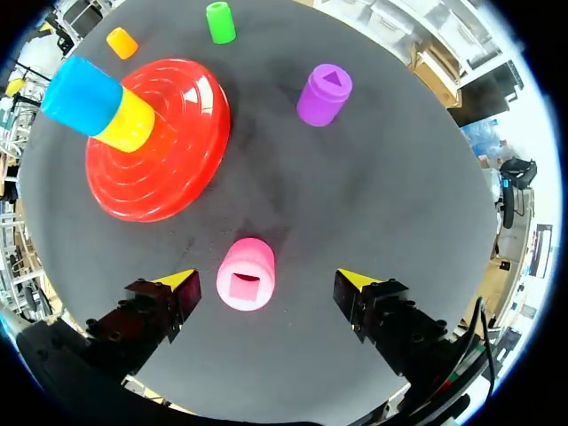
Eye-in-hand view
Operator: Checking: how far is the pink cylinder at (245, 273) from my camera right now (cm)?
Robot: 9.9 centimeters.
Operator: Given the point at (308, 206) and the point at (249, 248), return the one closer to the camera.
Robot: I'd say the point at (249, 248).
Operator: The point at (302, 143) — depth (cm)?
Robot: The camera is 15.3 centimeters from the point at (302, 143).
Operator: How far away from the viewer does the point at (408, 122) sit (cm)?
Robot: Its depth is about 15.6 centimeters.
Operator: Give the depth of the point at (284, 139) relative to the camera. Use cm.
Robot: 15.3 centimeters, roughly.
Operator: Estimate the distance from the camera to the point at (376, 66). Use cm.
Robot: That's 15.3 centimeters.
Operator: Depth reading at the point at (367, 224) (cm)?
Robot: I'd say 15.7 centimeters.
